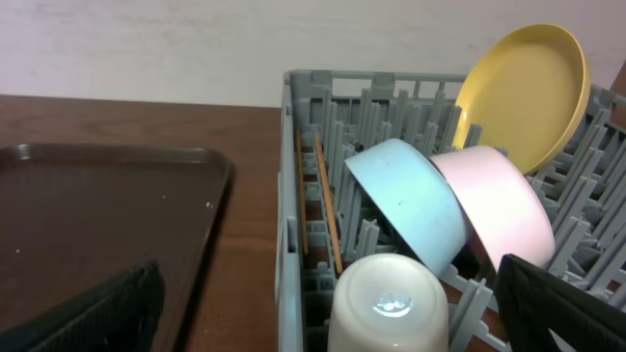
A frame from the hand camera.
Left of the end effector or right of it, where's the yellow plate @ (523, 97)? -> right
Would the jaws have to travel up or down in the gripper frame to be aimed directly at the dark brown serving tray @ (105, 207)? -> down
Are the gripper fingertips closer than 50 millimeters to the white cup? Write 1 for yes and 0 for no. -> 0
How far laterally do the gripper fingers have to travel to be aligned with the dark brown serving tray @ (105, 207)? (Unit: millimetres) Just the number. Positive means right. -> -230
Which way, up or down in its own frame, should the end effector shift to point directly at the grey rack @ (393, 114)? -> down
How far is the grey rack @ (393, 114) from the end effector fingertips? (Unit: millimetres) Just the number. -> 436
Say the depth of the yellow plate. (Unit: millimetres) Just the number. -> 379
